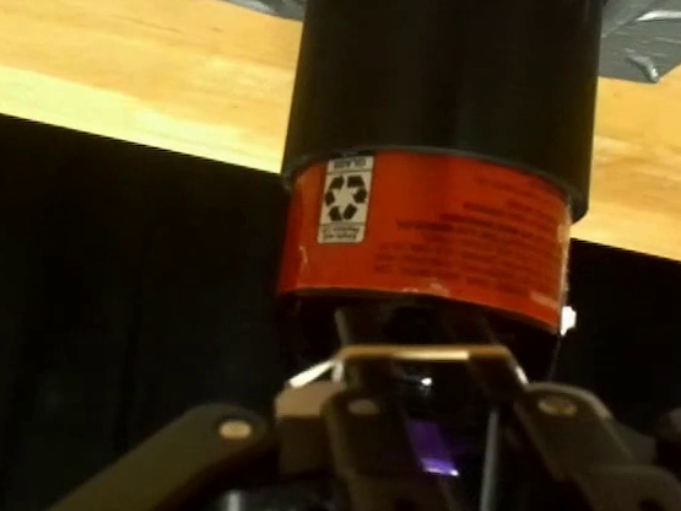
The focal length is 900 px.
Input: Not the pixel distance, the real one: how far is point (139, 206) from the cup at (431, 230) (centimetres)? Roughly is fine. Reply in plain English.
Output: Roughly 48 centimeters in a straight line.
Input: Could you estimate how far point (572, 434) is from the camera (centimetres)? Roughly is fine. Reply in plain English.
Output: About 12 centimeters from the camera.
Input: Which sits further from the lens, point (85, 501) or the cup at (431, 230)? Reply in plain English.
Output: The cup at (431, 230) is farther.
Input: Check which of point (395, 128) and point (139, 206) is farther from the camera. Reply in plain English.
Output: Point (139, 206) is the farther one.
Input: Which is closer to where the photo was taken from, point (459, 49) or point (120, 310)? Reply in plain English.
Output: Point (459, 49).
Input: Any idea how far point (120, 310) is from point (85, 501) (centimetres)? Roughly is fine. Reply in plain English.
Output: Estimated: 55 centimeters.
Input: How far from the camera would you say point (98, 288) is (centimetres)? Roughly is fine. Reply in plain English.
Output: Looks like 64 centimeters.
